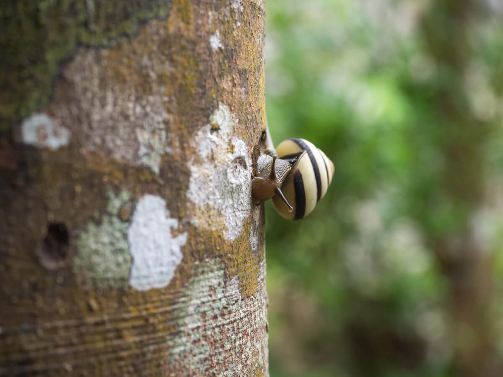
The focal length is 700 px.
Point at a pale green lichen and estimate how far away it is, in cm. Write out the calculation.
Position in the image: (105, 247)
Edges: (96, 286), (121, 191)
Span in pixels = sqrt((121 - 96)**2 + (286 - 191)**2) = 98 px
Actual span ~ 2.3 cm
Depth = focal length * actual span / span in pixels = 700 * 2.3 / 98 = 16.4 cm
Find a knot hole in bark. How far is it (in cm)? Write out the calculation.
Position in the image: (54, 246)
Edges: (49, 269), (60, 223)
Span in pixels = sqrt((60 - 49)**2 + (269 - 223)**2) = 47 px
Actual span ~ 1.1 cm
Depth = focal length * actual span / span in pixels = 700 * 1.1 / 47 = 16.4 cm
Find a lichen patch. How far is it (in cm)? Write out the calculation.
Position in the image: (220, 176)
Edges: (220, 103), (227, 239)
Span in pixels = sqrt((227 - 220)**2 + (239 - 103)**2) = 136 px
Actual span ~ 3.5 cm
Depth = focal length * actual span / span in pixels = 700 * 3.5 / 136 = 18.0 cm
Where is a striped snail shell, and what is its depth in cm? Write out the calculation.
Position in the image: (302, 178)
Edges: (296, 218), (308, 141)
Span in pixels = sqrt((308 - 296)**2 + (218 - 141)**2) = 78 px
Actual span ~ 2.6 cm
Depth = focal length * actual span / span in pixels = 700 * 2.6 / 78 = 23.3 cm
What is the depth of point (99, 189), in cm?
16.0
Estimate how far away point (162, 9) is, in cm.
16.7
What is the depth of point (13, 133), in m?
0.15
